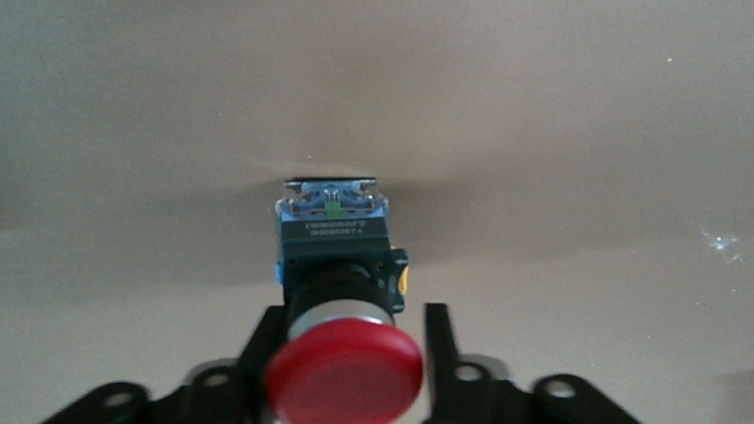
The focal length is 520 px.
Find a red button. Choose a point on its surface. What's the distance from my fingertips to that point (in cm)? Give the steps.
Where the fingertips would meet: at (358, 333), depth ~ 16.4 cm
Red button: at (343, 379), depth ~ 12.1 cm
Ahead = object depth - fingertip depth = 12.1 - 16.4 = -4.3 cm
Right of the fingertips ~ -0.1 cm
Down from the fingertips ~ -0.5 cm
Straight-line distance = sqrt(ahead**2 + right**2 + down**2) = sqrt((-4.3)**2 + (-0.1)**2 + (-0.5)**2) = 4.3 cm
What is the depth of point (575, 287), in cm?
21.4
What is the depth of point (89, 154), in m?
0.17
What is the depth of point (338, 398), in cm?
12.4
